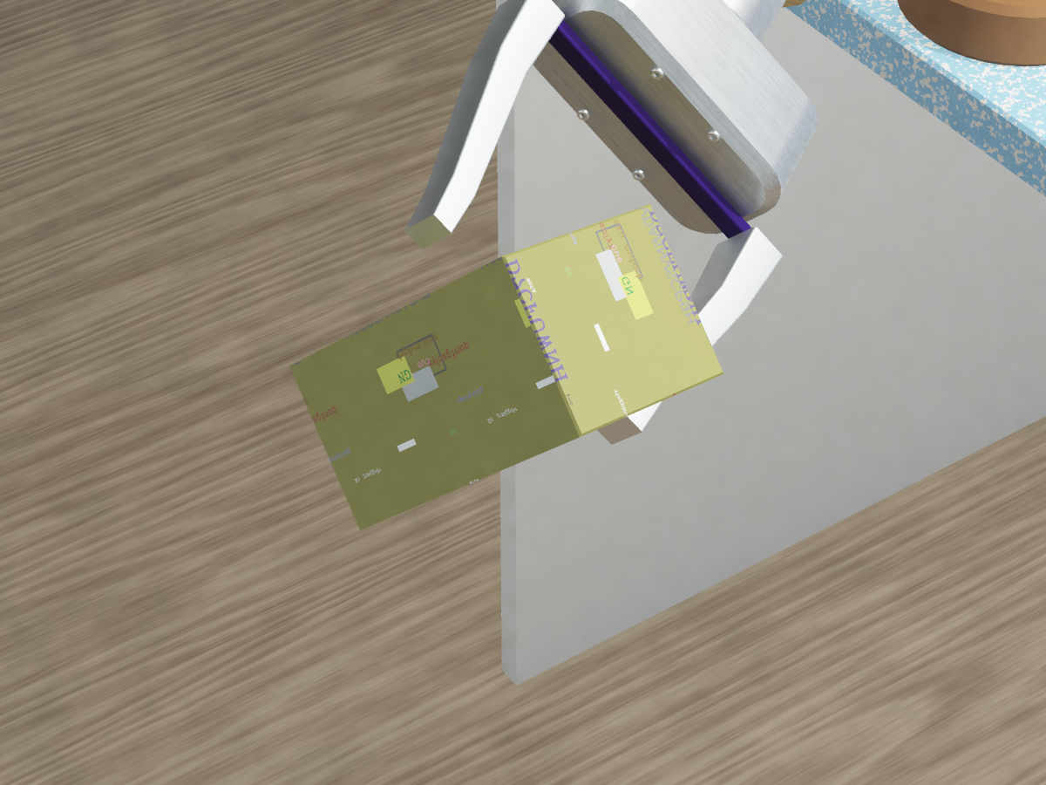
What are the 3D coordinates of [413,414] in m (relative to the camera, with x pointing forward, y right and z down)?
(0.922, -0.038, 0.008)

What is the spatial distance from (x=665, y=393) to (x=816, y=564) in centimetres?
123.4

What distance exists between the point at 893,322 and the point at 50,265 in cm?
81.2

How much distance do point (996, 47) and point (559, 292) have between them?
1.557 feet

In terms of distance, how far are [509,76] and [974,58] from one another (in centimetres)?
39.2

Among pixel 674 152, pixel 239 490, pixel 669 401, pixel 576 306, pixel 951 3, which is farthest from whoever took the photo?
pixel 239 490

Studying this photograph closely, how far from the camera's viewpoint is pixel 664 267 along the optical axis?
922mm

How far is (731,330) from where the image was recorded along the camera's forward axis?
75.67 inches

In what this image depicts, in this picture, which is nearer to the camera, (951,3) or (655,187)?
(655,187)

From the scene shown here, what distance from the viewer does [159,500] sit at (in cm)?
217.2

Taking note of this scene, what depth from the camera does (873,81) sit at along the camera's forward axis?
1.855m

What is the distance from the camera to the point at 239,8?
2.726m

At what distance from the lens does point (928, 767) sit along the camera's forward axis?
1.955 m

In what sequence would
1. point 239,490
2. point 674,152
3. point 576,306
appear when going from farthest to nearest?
point 239,490 → point 674,152 → point 576,306

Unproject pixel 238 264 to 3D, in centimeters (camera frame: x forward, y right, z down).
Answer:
(240.6, -26.1, -11.7)

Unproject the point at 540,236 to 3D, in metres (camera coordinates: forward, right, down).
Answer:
(1.743, 0.012, -0.103)

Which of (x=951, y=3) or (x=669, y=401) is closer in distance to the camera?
(x=951, y=3)

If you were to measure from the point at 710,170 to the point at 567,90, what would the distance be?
6.5 centimetres

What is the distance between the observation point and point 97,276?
239.3cm

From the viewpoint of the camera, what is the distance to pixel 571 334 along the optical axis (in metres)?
0.882

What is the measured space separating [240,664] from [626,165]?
1.058 m

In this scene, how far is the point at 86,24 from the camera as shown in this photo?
270.3cm

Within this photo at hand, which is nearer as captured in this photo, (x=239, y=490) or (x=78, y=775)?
(x=78, y=775)
